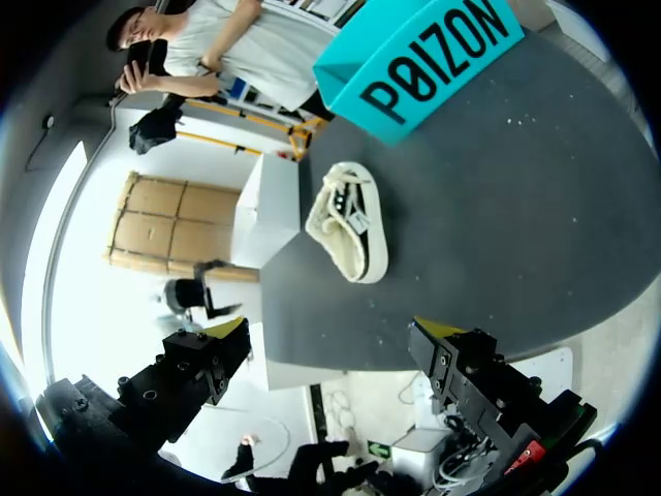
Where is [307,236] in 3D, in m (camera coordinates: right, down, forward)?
(-0.063, -0.024, 0.617)

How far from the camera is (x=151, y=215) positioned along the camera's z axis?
4.182ft

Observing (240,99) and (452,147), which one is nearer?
(452,147)

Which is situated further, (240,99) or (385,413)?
(240,99)

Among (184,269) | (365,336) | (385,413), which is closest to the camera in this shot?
(365,336)

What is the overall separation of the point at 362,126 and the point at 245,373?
1764 mm

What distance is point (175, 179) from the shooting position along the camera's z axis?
4.884 ft

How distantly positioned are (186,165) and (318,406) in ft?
8.38

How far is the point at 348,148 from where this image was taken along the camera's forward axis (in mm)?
515

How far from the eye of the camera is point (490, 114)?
215mm

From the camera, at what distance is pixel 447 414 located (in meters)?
0.63

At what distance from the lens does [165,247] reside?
1.28m

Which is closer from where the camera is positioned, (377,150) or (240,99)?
(377,150)

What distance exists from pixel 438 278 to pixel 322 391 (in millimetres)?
1809

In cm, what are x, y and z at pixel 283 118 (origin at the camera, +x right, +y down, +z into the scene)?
(-52.8, -144.3, 216.3)

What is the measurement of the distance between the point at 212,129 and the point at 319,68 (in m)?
1.98

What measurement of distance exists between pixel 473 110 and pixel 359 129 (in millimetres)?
297

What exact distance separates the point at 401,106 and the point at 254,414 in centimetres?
199.1

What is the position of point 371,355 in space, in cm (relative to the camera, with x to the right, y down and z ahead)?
(7.5, 19.9, 35.0)

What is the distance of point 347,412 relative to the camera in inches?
51.28

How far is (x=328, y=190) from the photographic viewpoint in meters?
0.41

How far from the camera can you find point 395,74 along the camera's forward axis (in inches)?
9.59

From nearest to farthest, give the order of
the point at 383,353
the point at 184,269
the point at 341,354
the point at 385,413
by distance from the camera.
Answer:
the point at 383,353 → the point at 341,354 → the point at 385,413 → the point at 184,269
